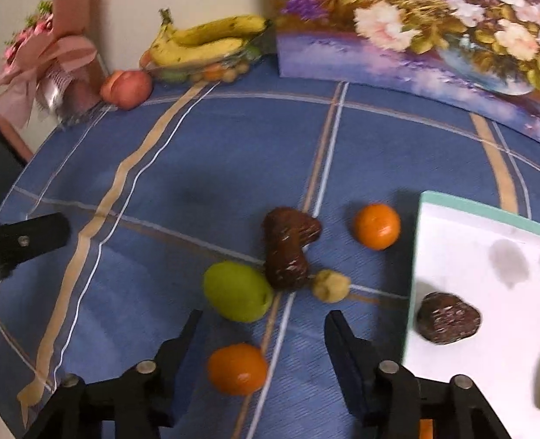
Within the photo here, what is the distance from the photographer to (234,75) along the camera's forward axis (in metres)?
0.368

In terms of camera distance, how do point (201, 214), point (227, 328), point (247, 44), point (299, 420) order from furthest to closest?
point (247, 44), point (201, 214), point (227, 328), point (299, 420)

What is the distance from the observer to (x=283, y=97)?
33.0cm

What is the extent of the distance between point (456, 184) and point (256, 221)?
0.203m

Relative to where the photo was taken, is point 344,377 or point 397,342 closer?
point 344,377

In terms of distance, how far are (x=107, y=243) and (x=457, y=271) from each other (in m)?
0.333

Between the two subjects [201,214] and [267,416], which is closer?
[267,416]

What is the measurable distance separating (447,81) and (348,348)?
15.03 inches

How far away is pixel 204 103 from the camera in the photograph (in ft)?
1.156

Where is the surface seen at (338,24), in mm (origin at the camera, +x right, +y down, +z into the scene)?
(93, -268, 283)

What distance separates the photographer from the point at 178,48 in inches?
14.43

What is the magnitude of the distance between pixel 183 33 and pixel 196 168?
290mm

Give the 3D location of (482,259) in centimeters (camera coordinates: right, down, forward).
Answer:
(18.6, 2.9, 17.6)

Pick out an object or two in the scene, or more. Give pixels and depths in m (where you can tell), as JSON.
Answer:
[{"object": "green fruit", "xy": [237, 293], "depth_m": 0.165}, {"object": "brown fruit", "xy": [449, 317], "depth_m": 0.133}, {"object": "small yellowish fruit", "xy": [331, 286], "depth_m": 0.171}, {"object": "white tray", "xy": [482, 212], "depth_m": 0.178}, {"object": "part-hidden orange", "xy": [424, 434]}]

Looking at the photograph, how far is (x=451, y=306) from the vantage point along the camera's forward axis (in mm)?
135

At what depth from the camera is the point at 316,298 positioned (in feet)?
0.612

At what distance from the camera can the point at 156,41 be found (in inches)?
14.29

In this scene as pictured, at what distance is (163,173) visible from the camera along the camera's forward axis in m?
0.282
